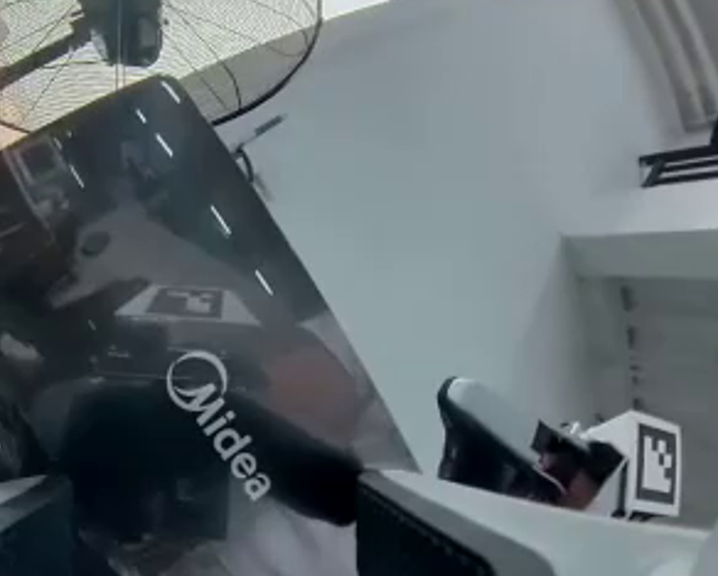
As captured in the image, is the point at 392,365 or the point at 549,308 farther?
the point at 549,308

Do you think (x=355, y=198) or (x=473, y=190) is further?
(x=473, y=190)

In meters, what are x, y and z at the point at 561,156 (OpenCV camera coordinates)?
(1.025, -0.630, 1.815)

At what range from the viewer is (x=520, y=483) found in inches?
9.75

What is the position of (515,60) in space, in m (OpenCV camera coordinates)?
(0.789, -1.043, 1.655)

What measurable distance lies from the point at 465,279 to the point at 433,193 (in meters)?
0.338

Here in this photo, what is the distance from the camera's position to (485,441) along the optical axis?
0.253m

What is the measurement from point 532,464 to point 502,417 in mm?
36

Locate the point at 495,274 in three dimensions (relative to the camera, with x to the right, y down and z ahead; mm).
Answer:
(544, -53, 1531)

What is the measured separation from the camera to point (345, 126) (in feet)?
3.788

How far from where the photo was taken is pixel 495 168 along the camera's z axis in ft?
5.023

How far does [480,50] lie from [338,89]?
2.685 ft

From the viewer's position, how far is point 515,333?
161.7 cm

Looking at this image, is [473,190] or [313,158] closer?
[313,158]

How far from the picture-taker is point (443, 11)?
1.423m

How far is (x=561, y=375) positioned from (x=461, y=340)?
0.793 m

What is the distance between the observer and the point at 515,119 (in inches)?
63.72

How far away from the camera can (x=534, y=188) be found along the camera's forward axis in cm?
167.7

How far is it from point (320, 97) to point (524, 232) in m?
1.033

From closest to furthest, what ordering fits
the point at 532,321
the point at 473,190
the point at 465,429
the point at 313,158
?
1. the point at 465,429
2. the point at 313,158
3. the point at 473,190
4. the point at 532,321

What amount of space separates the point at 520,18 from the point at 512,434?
2205mm

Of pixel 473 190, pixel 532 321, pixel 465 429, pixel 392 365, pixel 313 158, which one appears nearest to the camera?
pixel 465 429

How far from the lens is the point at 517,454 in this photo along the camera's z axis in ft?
0.786
